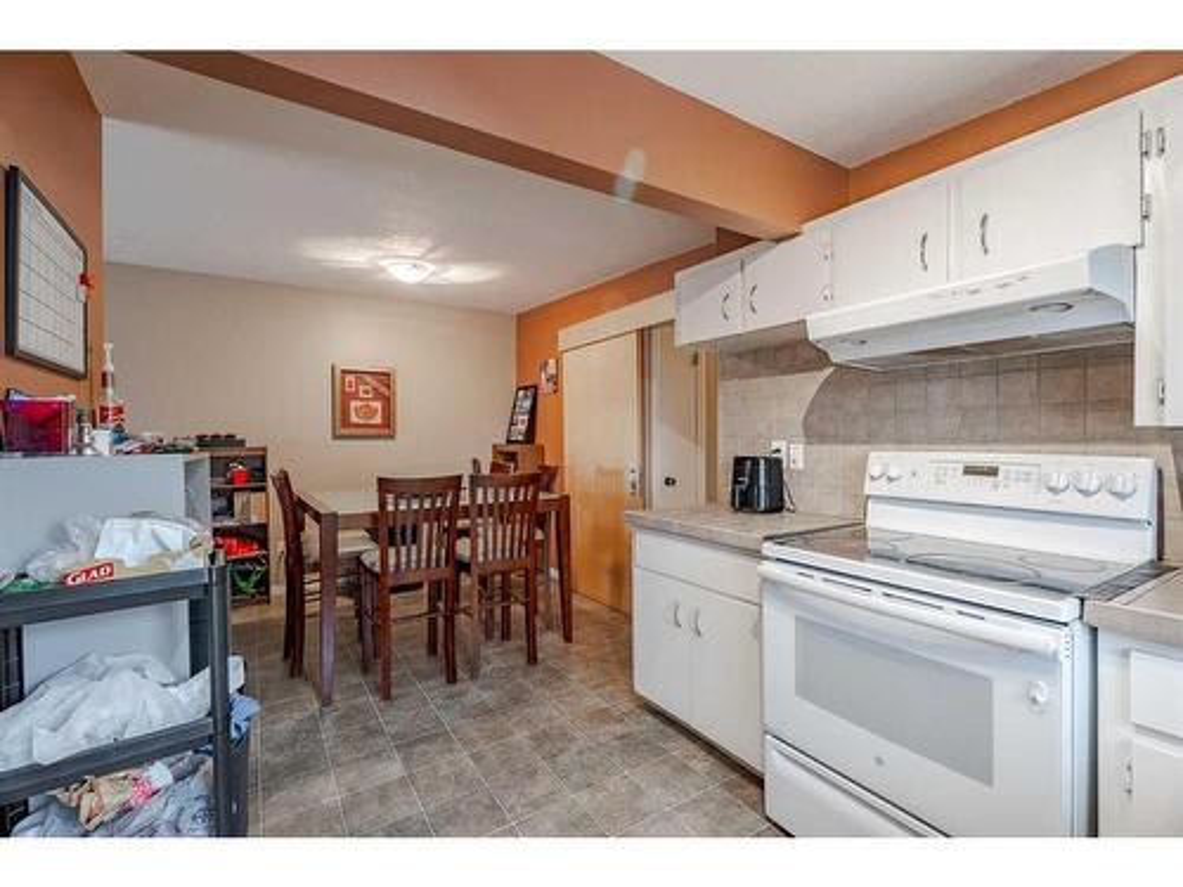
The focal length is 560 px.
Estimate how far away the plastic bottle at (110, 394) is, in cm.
148.7
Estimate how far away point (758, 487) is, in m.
2.311
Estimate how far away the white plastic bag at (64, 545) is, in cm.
104.7
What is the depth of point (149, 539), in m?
1.074
